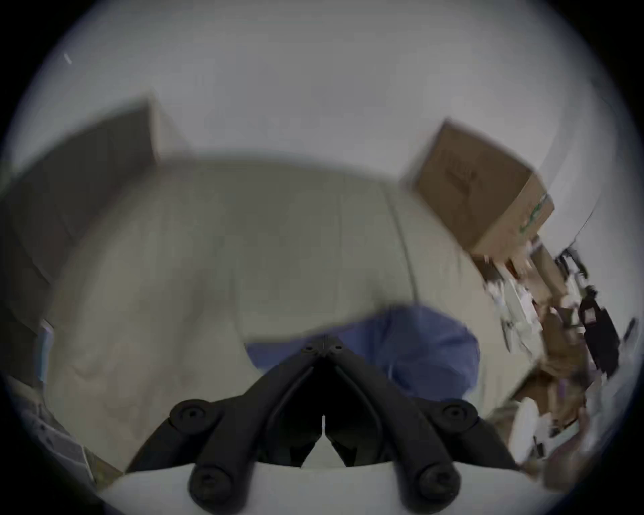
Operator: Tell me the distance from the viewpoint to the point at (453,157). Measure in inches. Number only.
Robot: 28.3
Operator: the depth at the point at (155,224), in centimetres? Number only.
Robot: 33.0
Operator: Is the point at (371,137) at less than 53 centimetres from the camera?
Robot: no
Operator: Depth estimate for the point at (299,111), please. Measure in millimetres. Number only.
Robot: 699
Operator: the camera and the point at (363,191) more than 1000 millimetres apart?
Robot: no
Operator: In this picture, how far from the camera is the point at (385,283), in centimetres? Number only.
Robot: 40.3
